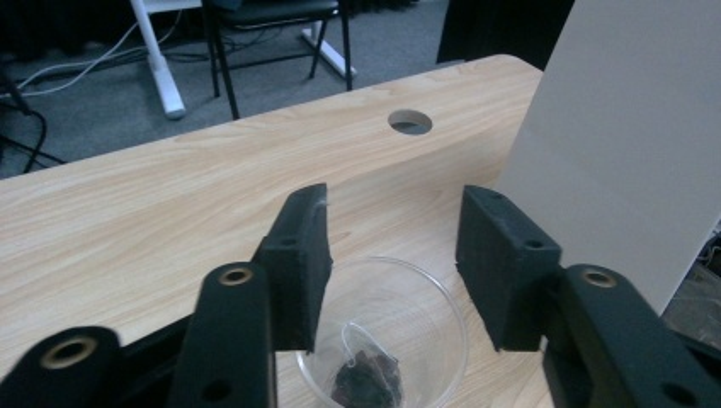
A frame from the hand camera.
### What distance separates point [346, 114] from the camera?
41.5 centimetres, roughly.

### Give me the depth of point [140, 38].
I'd estimate 175.5 centimetres.

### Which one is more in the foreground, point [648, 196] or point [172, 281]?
That's point [648, 196].

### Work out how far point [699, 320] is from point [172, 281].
Approximately 35.5 centimetres.

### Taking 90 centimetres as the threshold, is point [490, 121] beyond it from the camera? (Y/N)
N.

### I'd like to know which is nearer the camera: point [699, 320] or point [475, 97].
The closer one is point [699, 320].

